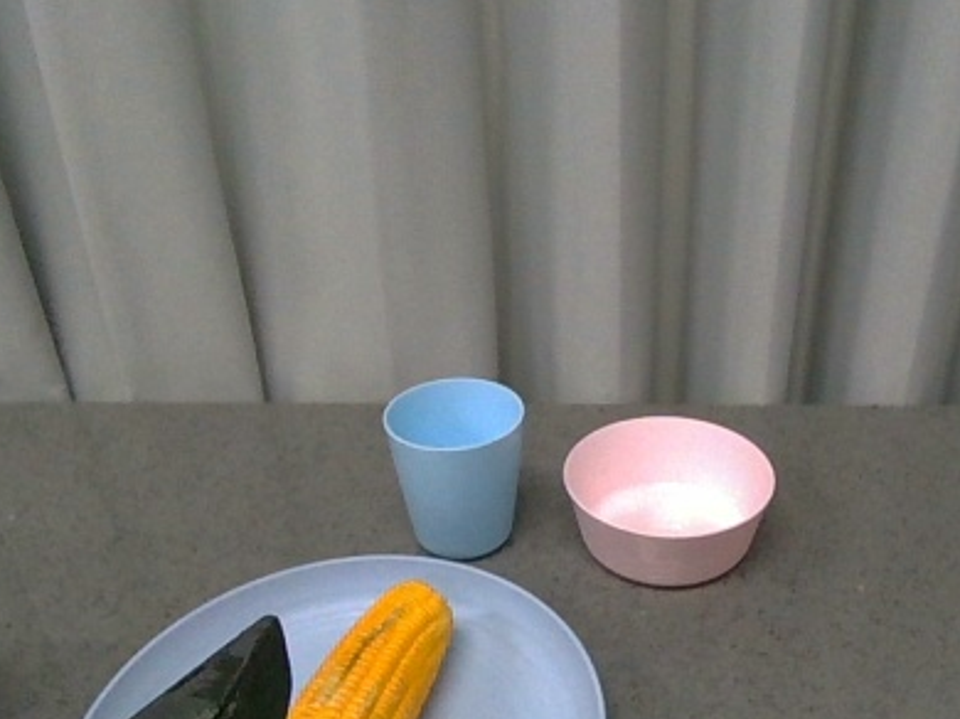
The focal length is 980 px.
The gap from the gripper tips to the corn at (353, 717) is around 32 cm.
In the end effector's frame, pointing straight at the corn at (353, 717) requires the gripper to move down.
